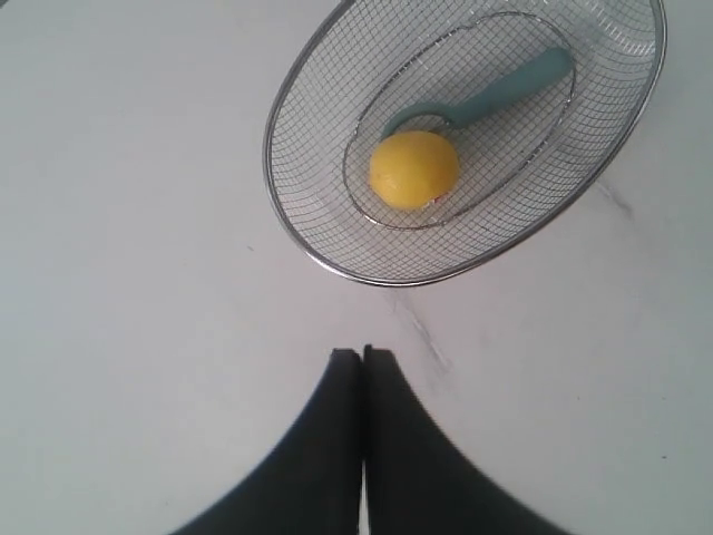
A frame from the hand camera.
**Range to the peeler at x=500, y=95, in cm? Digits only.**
41.8

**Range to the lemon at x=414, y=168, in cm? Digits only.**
38.8

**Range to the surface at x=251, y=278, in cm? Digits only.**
45.4

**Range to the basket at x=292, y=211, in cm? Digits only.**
41.5

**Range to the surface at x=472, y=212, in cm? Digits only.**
43.0

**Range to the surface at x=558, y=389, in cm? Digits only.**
40.3

